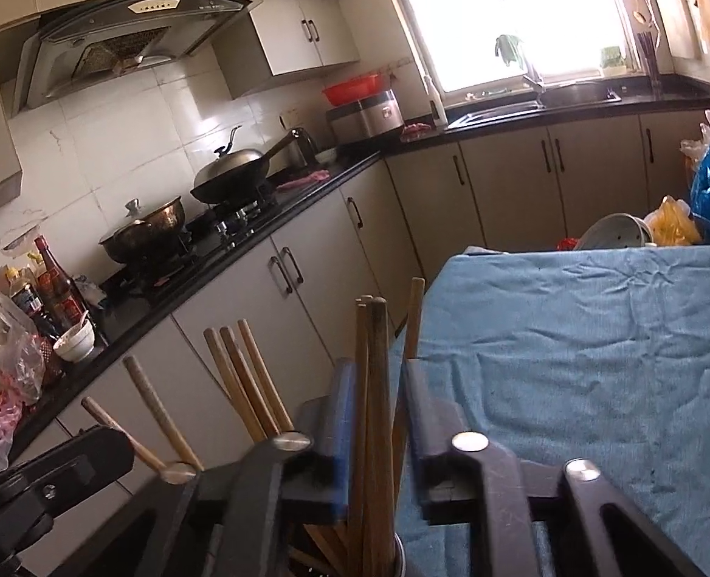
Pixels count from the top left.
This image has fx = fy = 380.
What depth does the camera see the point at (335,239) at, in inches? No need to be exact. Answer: Around 52 in.
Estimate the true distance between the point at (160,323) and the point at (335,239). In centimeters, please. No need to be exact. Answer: Around 70 cm.
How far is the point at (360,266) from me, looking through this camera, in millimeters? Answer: Around 1441 mm.
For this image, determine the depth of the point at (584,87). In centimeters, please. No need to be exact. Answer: Around 109 cm.
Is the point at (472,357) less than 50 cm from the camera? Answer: Yes.
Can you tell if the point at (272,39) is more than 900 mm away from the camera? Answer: Yes.
